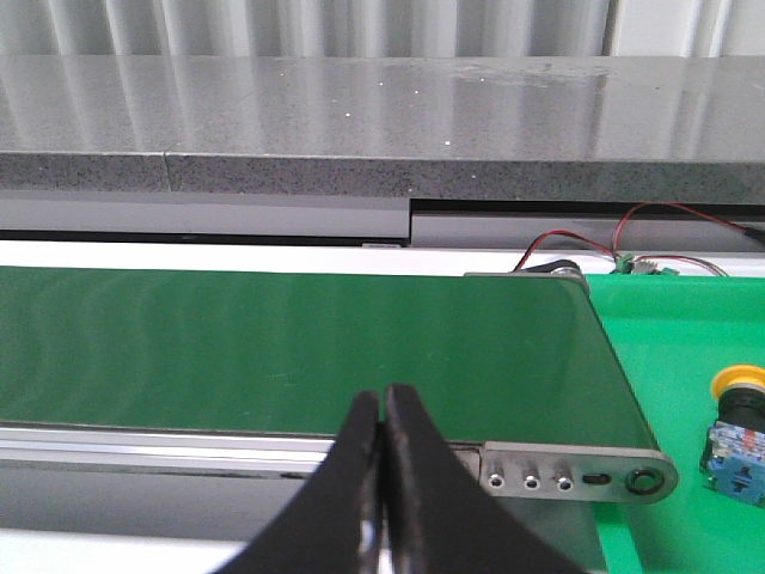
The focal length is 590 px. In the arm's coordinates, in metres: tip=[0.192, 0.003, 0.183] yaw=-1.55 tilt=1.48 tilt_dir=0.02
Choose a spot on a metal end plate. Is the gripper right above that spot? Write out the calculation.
Metal end plate: pixel (574, 472)
Spot straight below the gripper: below the image
Offset right in the image ~ 0.077 m
Offset up in the image ~ 0.098 m
Image right, in the arm's axes = (cos(yaw), sin(yaw)) = (cos(-1.55), sin(-1.55)) = (0.021, -1.000)
Image up, in the arm's axes = (-sin(yaw), cos(yaw)) = (1.000, 0.021)
Move = offset right * image right + offset up * image up = 0.077 * (0.021, -1.000) + 0.098 * (1.000, 0.021) = (0.100, -0.075) m
Target = tip + move = (0.192, 0.003) + (0.100, -0.075) = (0.292, -0.072) m
Length of the move = sqrt(0.100**2 + (-0.075)**2) = 0.125 m
Lined up (within 0.02 m)? 0.125 >= 0.02, so no
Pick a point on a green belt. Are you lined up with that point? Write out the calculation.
Green belt: pixel (299, 347)
Spot straight below the gripper: below the image
Offset right in the image ~ -0.048 m
Offset up in the image ~ 0.178 m
Image right, in the arm's axes = (cos(yaw), sin(yaw)) = (cos(-1.55), sin(-1.55)) = (0.021, -1.000)
Image up, in the arm's axes = (-sin(yaw), cos(yaw)) = (1.000, 0.021)
Move = offset right * image right + offset up * image up = -0.048 * (0.021, -1.000) + 0.178 * (1.000, 0.021) = (0.177, 0.052) m
Target = tip + move = (0.192, 0.003) + (0.177, 0.052) = (0.369, 0.055) m
Length of the move = sqrt(0.177**2 + 0.052**2) = 0.184 m
Lined up (within 0.02 m)? 0.184 >= 0.02, so no
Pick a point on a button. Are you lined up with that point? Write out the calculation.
Button: pixel (736, 433)
Spot straight below the gripper: below the image
Offset right in the image ~ 0.181 m
Offset up in the image ~ 0.152 m
Image right, in the arm's axes = (cos(yaw), sin(yaw)) = (cos(-1.55), sin(-1.55)) = (0.021, -1.000)
Image up, in the arm's axes = (-sin(yaw), cos(yaw)) = (1.000, 0.021)
Move = offset right * image right + offset up * image up = 0.181 * (0.021, -1.000) + 0.152 * (1.000, 0.021) = (0.156, -0.178) m
Target = tip + move = (0.192, 0.003) + (0.156, -0.178) = (0.348, -0.175) m
Length of the move = sqrt(0.156**2 + (-0.178)**2) = 0.237 m
Lined up (within 0.02 m)? 0.237 >= 0.02, so no
